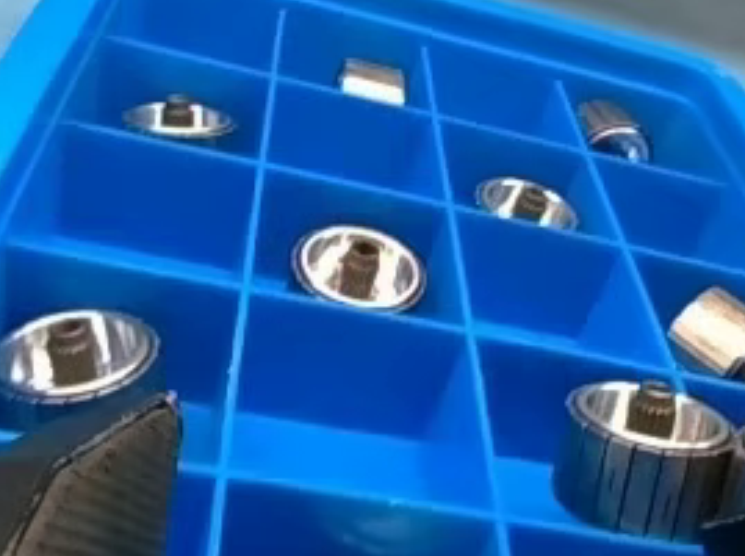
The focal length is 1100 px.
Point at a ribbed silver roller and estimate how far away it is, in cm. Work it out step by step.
Pixel: (643, 457)
Edge pixels: (566, 443), (724, 472)
Apparent size = sqrt((724 - 566)**2 + (472 - 443)**2) = 161 px
Actual size ~ 3.3 cm
Depth = focal length * actual size / apparent size = 1100 * 3.3 / 161 = 22.5 cm
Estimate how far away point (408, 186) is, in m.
0.34
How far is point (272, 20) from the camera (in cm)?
36.3
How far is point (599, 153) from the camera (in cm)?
38.1
